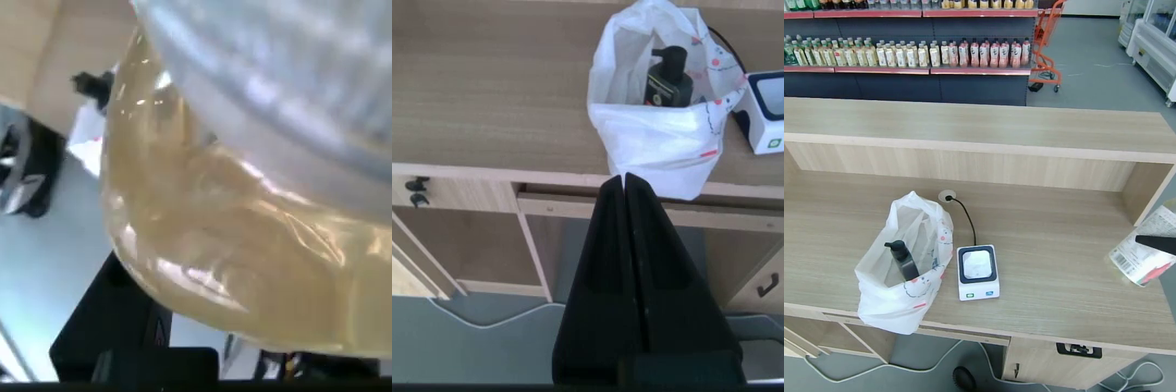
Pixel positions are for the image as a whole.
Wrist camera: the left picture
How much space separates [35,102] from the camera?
3.332ft

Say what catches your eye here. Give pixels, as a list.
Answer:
- bottle [330,250]

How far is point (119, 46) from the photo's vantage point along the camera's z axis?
2.542 feet

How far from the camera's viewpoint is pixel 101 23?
0.862 meters

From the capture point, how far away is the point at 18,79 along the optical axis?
969 millimetres
